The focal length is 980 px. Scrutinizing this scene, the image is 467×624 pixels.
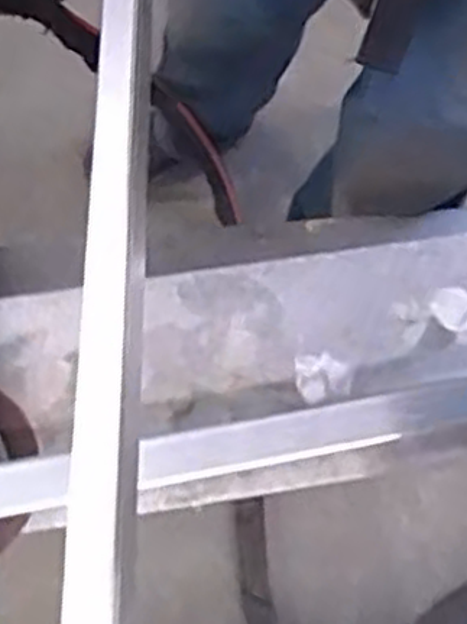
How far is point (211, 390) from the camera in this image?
65.5 centimetres

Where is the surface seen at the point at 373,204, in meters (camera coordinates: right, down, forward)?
(0.120, -0.093, 0.852)

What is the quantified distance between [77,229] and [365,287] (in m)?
0.701

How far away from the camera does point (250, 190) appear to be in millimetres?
1381

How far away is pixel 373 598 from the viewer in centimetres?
131.9

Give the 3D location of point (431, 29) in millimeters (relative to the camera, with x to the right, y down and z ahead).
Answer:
(139, -197, 680)

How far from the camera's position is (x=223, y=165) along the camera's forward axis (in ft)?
4.417

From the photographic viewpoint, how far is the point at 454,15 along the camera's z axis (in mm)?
663

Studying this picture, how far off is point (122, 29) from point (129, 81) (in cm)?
3.8

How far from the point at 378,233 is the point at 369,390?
11.25 inches

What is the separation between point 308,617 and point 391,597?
0.113m

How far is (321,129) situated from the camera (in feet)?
4.614

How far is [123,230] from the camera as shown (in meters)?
0.487

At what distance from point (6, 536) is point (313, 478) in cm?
19.8

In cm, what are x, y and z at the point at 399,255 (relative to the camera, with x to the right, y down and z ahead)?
(11.5, -4.1, 69.7)

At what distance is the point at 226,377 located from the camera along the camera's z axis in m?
0.659

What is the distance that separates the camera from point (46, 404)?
644 mm
